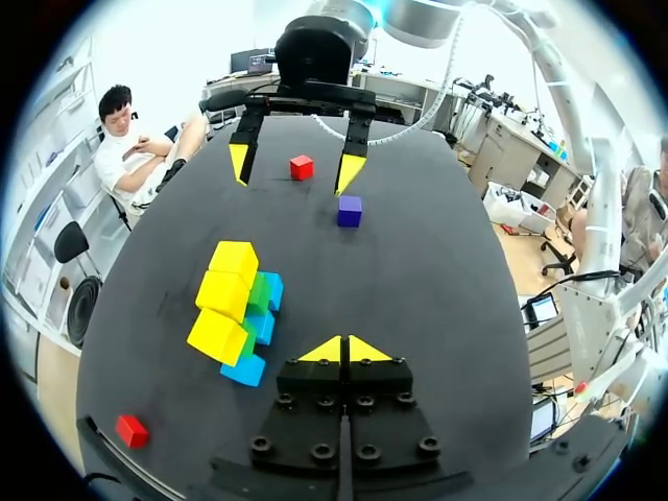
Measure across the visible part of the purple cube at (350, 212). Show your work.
Real size ≈ 4.2 cm
Endpoints: (350, 196), (350, 227)
Size in pixels = 227 - 196 = 31 px
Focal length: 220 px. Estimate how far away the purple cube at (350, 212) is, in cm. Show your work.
Depth = focal length × real size / size in pixels = 220 × 4.2 / 31 = 29.8 cm
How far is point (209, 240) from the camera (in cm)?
27.9
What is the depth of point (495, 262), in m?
0.293
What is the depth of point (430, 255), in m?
0.292
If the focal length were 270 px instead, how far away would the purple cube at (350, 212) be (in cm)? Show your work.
Depth = focal length × real size / size in pixels = 270 × 4.2 / 31 = 36.6 cm
